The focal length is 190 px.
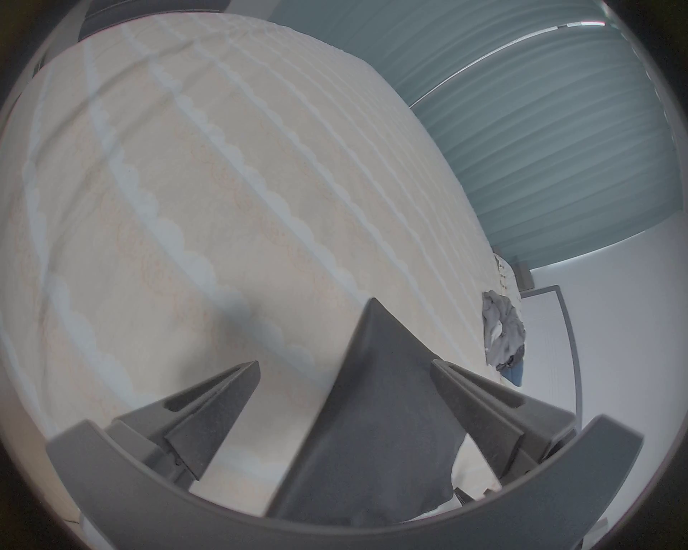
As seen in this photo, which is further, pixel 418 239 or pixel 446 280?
pixel 446 280

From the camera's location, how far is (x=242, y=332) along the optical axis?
99 millimetres

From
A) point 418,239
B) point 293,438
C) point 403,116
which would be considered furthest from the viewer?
point 403,116

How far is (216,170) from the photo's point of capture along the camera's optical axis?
10.9 centimetres

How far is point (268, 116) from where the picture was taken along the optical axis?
14.8 centimetres

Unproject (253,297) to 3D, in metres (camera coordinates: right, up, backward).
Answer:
(-0.056, -0.014, -0.110)

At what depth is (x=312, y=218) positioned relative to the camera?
0.156 metres

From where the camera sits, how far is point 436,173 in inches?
20.54

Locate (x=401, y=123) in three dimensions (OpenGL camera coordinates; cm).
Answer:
(18.5, 47.6, -46.7)

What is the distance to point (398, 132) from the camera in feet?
1.303

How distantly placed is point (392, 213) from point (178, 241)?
0.781ft

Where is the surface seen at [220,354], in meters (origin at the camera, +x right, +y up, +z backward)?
(-0.068, -0.044, -0.087)

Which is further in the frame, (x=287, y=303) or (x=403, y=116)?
(x=403, y=116)

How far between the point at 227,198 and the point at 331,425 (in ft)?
0.579

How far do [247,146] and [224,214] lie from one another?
0.240 feet

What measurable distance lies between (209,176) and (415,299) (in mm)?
244

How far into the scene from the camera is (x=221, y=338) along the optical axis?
9.0 cm

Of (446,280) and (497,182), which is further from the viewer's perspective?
(497,182)

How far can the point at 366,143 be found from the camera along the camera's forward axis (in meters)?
0.257

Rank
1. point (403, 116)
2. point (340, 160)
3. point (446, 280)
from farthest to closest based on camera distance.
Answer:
point (403, 116) > point (446, 280) > point (340, 160)

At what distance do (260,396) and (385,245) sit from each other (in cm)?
18.7

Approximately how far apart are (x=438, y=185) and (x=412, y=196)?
0.839 ft

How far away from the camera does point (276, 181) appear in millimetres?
141
